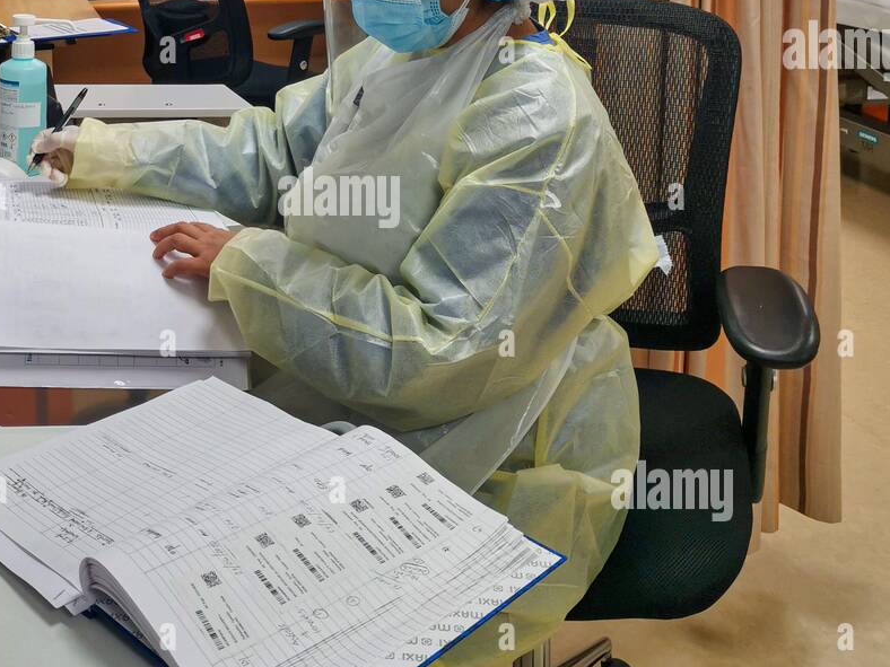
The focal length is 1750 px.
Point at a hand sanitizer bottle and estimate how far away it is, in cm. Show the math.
Location: (22, 96)
Opposite edges: (18, 165), (26, 16)
Span in pixels = sqrt((26 - 18)^2 + (165 - 16)^2) = 149 px
True span: about 20.0 cm
Distance from the camera = focal length * true span / span in pixels = 1750 * 20.0 / 149 = 234.9 cm
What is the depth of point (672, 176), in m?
2.24
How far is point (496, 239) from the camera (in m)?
1.75
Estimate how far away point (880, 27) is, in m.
4.27
